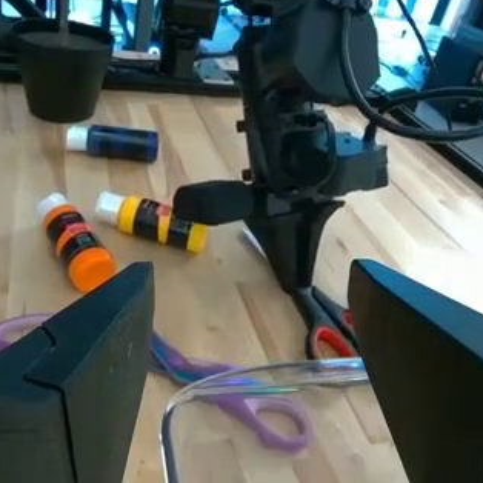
Measuring sideways from the yellow paint bottle seen at (142, 216), which edge of the frame, left or right, could a ruler reach only in the longest distance? Answer: right
For someone looking through this camera's viewfinder, is the yellow paint bottle seen at (142, 216) on their right or left? Answer: left
